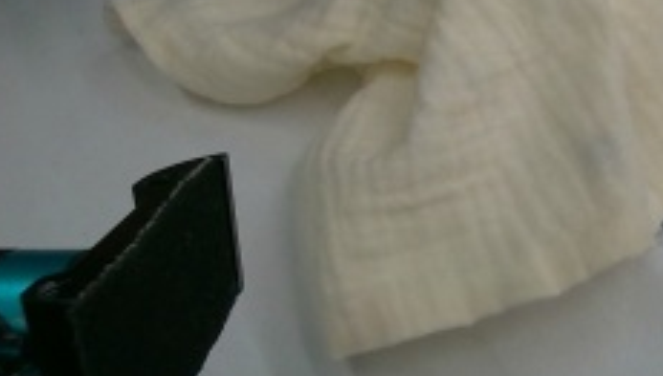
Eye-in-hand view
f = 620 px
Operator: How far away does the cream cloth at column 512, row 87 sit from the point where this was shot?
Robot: 18 centimetres
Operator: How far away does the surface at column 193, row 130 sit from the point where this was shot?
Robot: 25 centimetres
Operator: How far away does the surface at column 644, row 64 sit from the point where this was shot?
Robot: 19 centimetres
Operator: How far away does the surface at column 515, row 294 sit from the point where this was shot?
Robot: 17 centimetres
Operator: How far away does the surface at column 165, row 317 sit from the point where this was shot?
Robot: 8 centimetres
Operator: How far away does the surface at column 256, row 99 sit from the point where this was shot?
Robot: 25 centimetres
